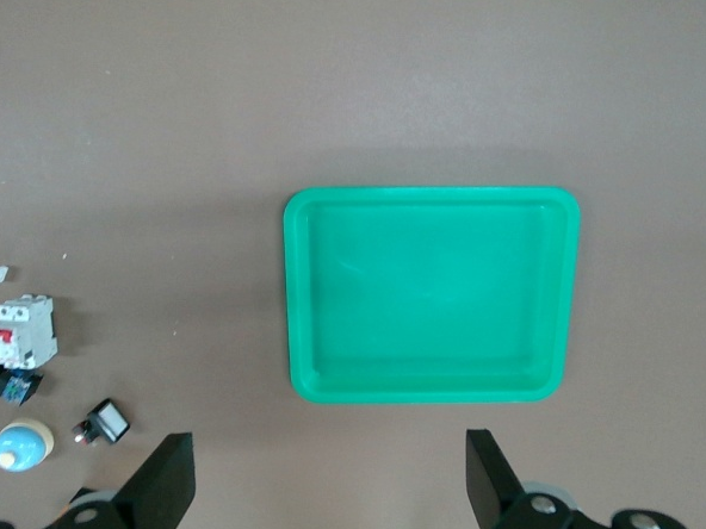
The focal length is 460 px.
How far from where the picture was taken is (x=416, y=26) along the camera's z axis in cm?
49.2

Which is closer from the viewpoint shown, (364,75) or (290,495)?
(364,75)

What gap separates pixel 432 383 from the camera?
0.58 meters

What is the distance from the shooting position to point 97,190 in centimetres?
53.8

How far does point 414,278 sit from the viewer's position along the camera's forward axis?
558mm

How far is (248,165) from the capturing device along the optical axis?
0.53 meters

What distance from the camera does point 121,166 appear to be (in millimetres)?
532

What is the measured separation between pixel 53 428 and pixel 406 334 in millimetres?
487

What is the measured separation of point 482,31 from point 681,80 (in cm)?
22.7

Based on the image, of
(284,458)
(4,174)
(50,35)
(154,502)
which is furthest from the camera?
(284,458)

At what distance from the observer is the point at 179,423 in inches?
24.00

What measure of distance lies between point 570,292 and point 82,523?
535 millimetres

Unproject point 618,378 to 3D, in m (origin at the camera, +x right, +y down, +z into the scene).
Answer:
(0.343, 0.147, 0.584)

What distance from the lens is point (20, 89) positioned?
0.51 m

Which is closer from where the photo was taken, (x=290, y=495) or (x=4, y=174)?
(x=4, y=174)

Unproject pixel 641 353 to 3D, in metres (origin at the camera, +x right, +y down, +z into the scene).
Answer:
(0.367, 0.113, 0.575)

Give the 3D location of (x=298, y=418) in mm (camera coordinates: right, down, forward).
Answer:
(-71, 203, 605)

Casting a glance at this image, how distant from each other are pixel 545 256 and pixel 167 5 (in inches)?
19.88

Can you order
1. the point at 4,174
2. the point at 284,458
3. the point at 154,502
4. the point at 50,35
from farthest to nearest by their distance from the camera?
the point at 284,458 → the point at 4,174 → the point at 50,35 → the point at 154,502

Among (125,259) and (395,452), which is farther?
(395,452)

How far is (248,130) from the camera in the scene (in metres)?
0.52

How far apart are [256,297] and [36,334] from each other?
0.856 feet

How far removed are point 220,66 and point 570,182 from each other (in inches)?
16.32
